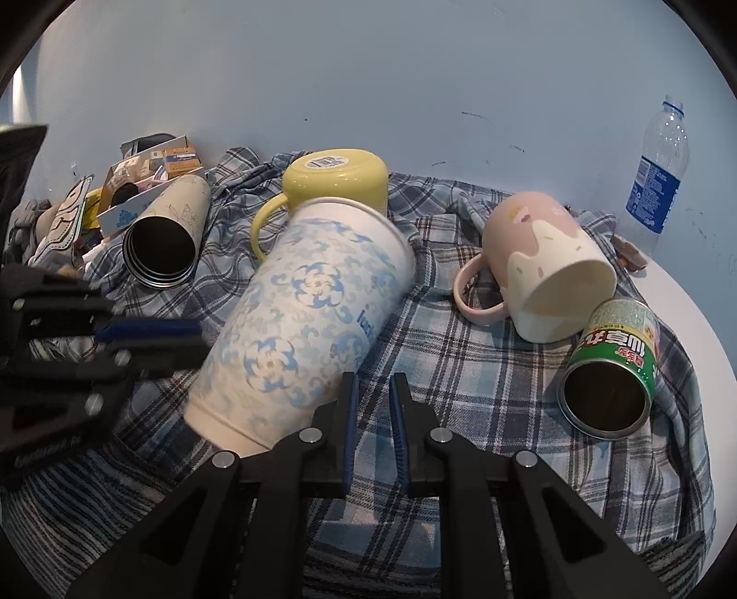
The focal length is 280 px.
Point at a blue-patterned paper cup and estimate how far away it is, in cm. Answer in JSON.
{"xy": [313, 310], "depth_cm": 11.5}
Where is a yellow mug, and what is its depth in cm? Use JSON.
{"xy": [357, 175], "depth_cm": 18.0}
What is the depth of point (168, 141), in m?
0.395
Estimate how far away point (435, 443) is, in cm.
7.5
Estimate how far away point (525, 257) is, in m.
0.151
